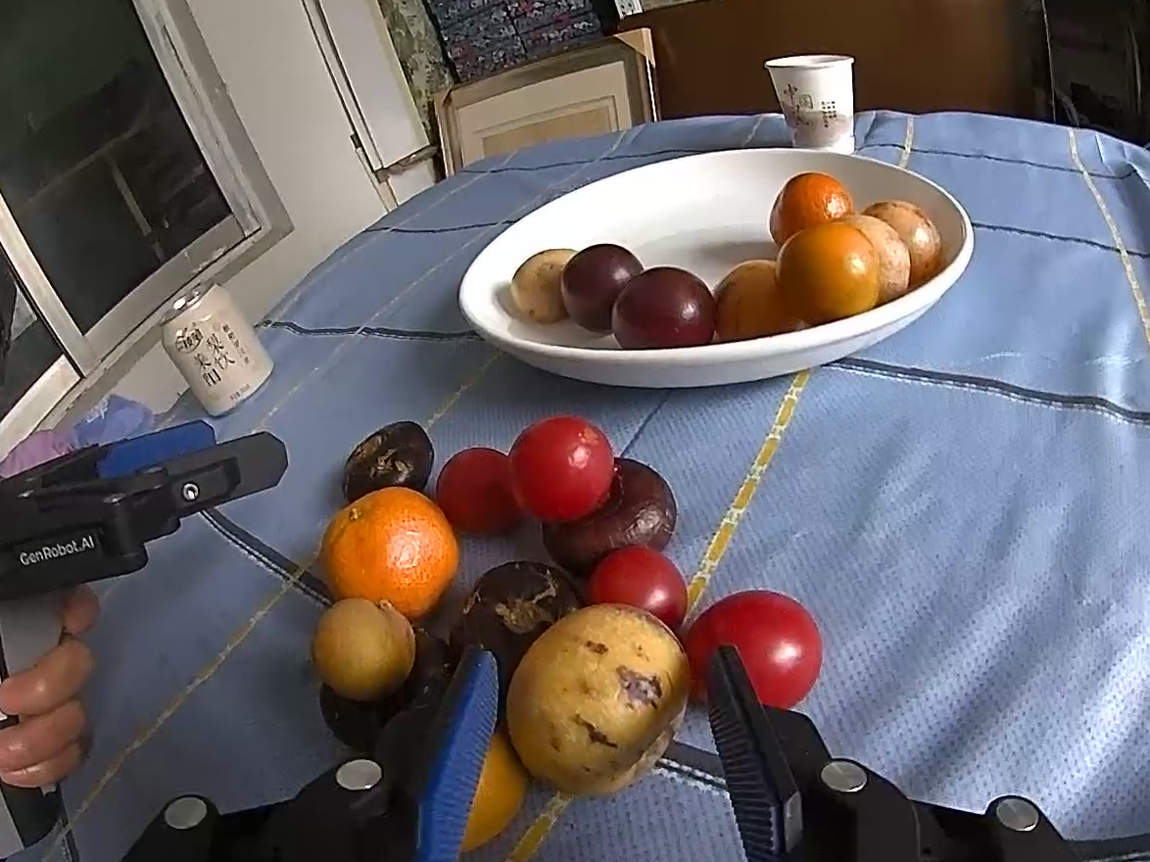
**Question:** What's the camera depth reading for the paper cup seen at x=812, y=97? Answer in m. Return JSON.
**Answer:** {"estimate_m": 0.37}

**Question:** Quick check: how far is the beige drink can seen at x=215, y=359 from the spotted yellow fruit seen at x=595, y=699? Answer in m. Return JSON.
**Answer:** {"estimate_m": 0.39}

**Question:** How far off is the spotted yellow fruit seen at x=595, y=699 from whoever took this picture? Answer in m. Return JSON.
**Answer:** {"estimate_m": 0.12}

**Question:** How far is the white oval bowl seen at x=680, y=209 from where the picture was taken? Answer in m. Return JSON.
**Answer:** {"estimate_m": 0.35}

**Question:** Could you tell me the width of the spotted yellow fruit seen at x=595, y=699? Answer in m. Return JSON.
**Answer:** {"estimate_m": 0.04}

